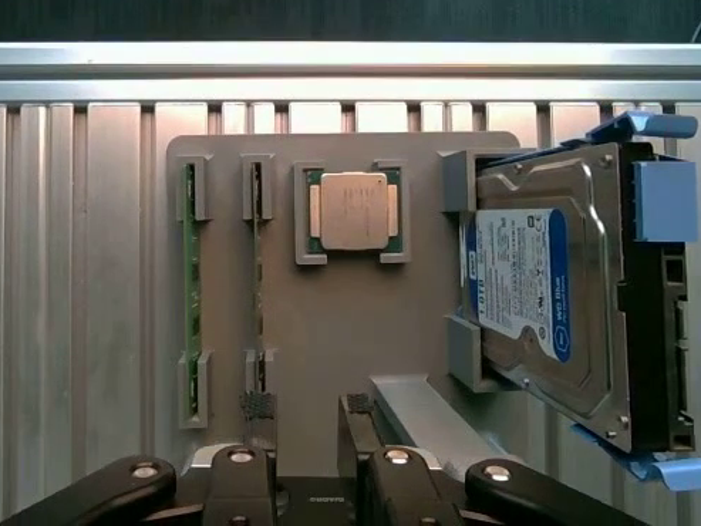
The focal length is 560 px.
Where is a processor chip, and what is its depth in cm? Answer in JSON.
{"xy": [354, 212], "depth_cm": 31.2}
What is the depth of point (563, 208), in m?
0.21
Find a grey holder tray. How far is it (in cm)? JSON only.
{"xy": [340, 327], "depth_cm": 32.3}
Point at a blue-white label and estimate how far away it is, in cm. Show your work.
Pixel: (545, 285)
Edge pixels: (522, 209), (522, 334)
Size in pixels = 334 - 209 = 125 px
Physical size ≈ 5.5 cm
Distance from the camera = focal length × physical size / size in pixels = 560 × 5.5 / 125 = 24.6 cm
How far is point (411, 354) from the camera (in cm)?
32.4
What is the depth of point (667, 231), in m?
0.17
